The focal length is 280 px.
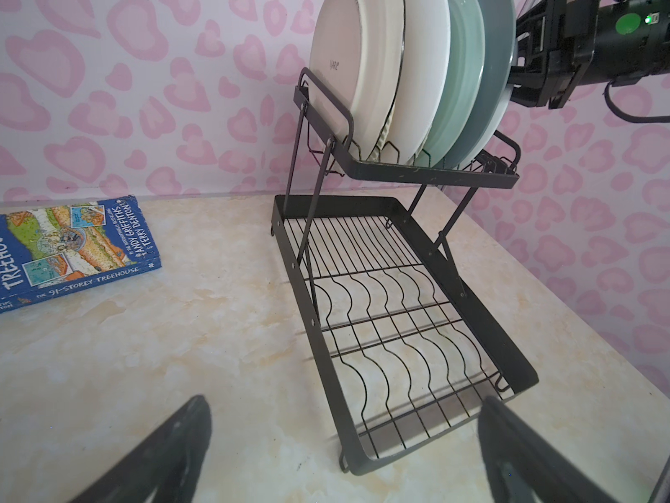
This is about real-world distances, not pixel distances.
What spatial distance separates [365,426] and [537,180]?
28.23 inches

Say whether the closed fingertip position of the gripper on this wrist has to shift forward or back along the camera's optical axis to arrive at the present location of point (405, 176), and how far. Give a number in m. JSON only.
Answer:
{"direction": "forward", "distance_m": 0.198}

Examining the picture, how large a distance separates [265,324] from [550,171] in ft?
2.468

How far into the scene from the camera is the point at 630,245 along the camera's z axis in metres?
0.582

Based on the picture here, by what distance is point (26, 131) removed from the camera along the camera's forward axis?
0.419m

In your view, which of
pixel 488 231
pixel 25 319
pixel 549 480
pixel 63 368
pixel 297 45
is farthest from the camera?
pixel 488 231

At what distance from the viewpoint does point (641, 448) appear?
1.387 ft

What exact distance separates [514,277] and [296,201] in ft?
1.757

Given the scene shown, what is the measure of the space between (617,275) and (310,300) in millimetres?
699

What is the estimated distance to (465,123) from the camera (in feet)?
0.922

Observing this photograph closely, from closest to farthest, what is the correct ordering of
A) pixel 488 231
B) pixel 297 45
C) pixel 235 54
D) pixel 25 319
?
1. pixel 25 319
2. pixel 235 54
3. pixel 297 45
4. pixel 488 231

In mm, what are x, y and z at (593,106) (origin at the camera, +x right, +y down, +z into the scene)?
(570, -298, 606)

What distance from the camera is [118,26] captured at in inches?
15.55

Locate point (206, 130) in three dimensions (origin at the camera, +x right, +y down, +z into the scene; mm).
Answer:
(-239, -211, 529)

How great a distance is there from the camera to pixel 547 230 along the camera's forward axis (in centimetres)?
70.8

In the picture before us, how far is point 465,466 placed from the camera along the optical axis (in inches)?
13.44

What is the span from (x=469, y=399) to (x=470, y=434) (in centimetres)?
4.5

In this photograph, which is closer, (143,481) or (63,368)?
(143,481)

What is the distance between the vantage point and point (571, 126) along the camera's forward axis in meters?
0.642

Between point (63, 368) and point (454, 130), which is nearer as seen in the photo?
point (454, 130)

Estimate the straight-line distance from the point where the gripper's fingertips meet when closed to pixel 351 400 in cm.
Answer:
29.8

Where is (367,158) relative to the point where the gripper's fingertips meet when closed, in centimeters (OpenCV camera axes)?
(3.1, -13.7, 18.4)

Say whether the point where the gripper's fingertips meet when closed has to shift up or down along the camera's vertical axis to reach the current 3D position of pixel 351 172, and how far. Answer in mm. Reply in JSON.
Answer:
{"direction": "up", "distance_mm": 122}

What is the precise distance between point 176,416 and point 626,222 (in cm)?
84.0

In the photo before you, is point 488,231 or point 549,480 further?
point 488,231

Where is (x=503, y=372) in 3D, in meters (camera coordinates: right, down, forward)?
(0.257, 0.173, 0.422)

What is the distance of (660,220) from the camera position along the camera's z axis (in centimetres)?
54.3
